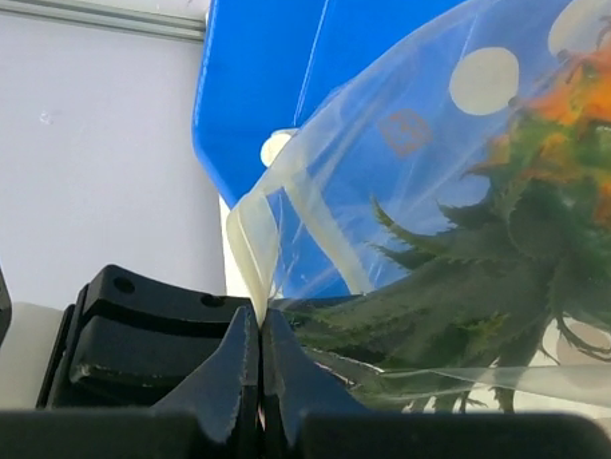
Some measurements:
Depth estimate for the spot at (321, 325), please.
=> Approx. 16.2 centimetres.
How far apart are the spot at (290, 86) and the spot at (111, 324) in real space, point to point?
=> Approx. 50.4 centimetres.
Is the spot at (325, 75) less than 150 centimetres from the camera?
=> Yes.
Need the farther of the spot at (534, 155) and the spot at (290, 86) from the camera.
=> The spot at (290, 86).
